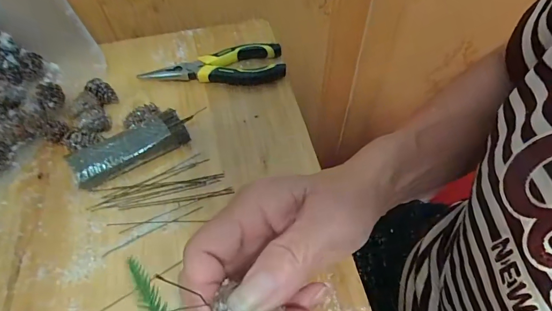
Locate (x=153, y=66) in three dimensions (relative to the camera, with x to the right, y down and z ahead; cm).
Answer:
(-14.6, -10.5, 41.0)

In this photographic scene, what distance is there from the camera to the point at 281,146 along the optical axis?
13.57 inches

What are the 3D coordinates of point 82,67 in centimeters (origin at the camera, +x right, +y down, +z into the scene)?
(-22.0, -10.0, 39.2)

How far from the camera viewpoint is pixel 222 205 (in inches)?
12.15

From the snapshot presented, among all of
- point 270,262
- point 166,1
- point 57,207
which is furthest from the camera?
point 166,1

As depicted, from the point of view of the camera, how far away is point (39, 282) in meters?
0.270

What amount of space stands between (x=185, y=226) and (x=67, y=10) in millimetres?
250

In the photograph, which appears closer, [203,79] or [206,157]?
[206,157]

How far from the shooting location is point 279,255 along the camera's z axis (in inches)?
6.10

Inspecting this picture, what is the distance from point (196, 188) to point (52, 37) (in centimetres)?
24.4

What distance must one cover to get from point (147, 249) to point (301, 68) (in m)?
0.463

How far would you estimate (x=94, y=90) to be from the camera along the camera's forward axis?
1.196 ft

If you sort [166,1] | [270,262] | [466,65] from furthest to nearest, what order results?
[466,65], [166,1], [270,262]

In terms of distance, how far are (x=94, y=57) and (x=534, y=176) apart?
0.422 m

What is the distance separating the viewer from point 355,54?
25.99 inches

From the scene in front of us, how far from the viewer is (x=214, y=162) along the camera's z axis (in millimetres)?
331

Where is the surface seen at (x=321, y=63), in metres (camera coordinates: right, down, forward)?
(0.085, -0.173, 0.651)

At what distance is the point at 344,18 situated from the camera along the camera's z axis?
1.885 ft

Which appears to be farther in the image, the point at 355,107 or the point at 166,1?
the point at 355,107

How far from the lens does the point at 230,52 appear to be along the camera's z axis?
0.396m

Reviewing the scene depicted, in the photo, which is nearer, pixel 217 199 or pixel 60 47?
pixel 217 199

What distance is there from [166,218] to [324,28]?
425mm

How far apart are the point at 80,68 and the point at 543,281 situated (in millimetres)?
451
